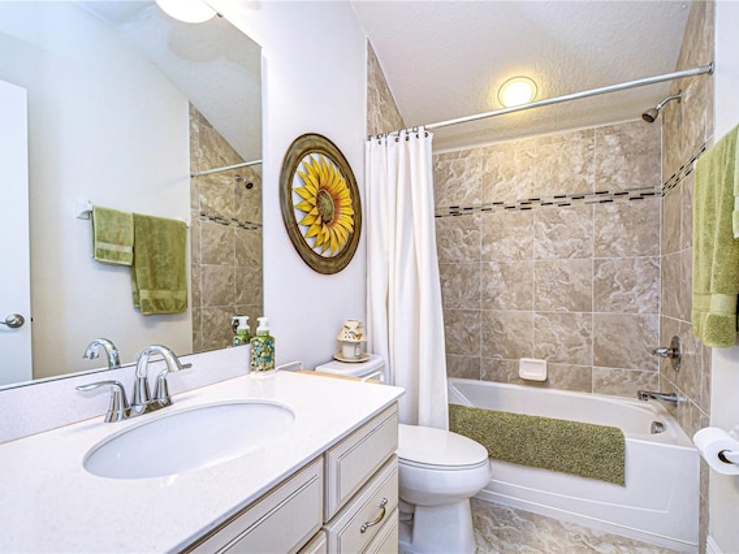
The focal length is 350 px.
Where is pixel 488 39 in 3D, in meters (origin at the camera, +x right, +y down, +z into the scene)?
(0.67, -1.33, 1.97)

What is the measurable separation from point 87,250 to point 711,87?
2.25 metres

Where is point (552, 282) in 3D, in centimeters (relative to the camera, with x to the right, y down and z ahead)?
(126, 4, 240)

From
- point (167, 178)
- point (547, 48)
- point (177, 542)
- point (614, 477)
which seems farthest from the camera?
point (547, 48)

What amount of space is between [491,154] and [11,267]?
8.59 ft

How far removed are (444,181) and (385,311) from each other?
1.34 meters

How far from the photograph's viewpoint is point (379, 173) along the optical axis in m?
2.01

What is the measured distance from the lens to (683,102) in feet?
5.76

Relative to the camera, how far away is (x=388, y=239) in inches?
76.6

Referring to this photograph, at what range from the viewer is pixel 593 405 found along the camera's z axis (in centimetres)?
224

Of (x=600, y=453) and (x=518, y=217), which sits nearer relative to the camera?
(x=600, y=453)

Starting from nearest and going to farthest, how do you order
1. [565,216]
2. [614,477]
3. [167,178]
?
[167,178], [614,477], [565,216]

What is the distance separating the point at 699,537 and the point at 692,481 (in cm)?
22

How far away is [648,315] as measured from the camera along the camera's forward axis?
2.16 m

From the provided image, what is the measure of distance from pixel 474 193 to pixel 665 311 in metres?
1.39

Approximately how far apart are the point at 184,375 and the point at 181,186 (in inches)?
22.7

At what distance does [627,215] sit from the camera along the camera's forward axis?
7.25 ft

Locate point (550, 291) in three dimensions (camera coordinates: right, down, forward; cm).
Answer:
(125, 10, 241)

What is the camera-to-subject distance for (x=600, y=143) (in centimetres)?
227

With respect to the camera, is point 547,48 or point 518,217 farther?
point 518,217

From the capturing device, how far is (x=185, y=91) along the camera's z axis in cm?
114

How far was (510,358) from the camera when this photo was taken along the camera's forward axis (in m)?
2.52
